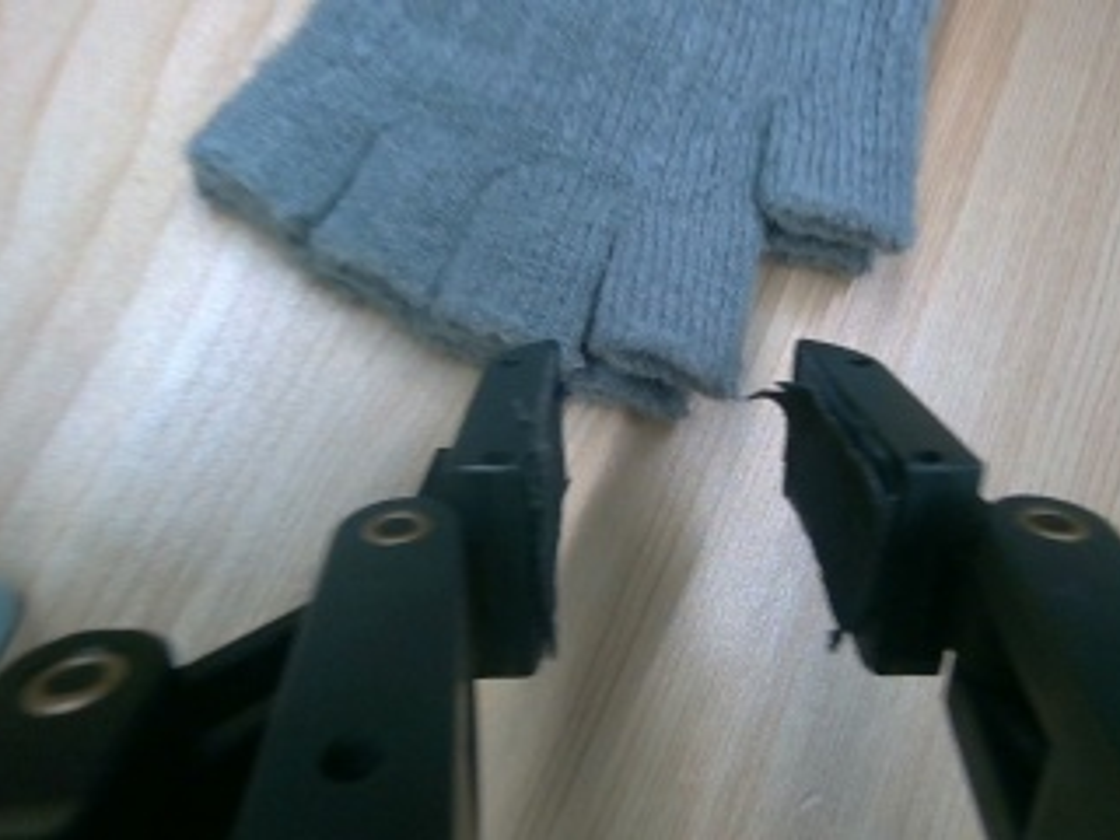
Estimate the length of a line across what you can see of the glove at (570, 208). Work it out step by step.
True size ≈ 12.2 cm
Edge pixels: (229, 208), (911, 208)
Apparent size = 911 − 229 = 682 px
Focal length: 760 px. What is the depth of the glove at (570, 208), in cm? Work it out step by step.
Depth = focal length × true size ÷ apparent size = 760 × 12.2 ÷ 682 = 13.6 cm
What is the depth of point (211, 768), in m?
0.061
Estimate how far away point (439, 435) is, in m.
0.127
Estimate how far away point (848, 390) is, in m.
0.091
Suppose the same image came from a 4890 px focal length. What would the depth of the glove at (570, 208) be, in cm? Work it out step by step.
Depth = focal length × true size ÷ apparent size = 4890 × 12.2 ÷ 682 = 87.5 cm
